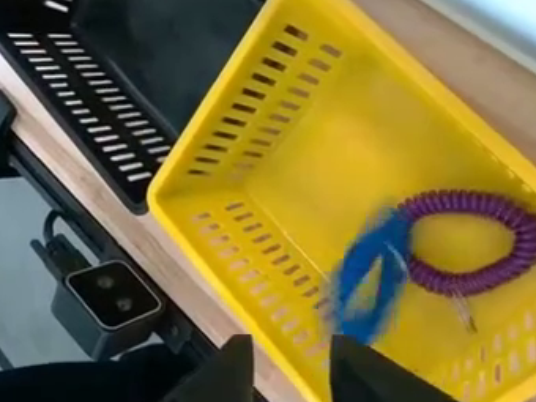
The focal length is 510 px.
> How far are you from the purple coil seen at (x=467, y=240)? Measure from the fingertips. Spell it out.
Thirteen centimetres.
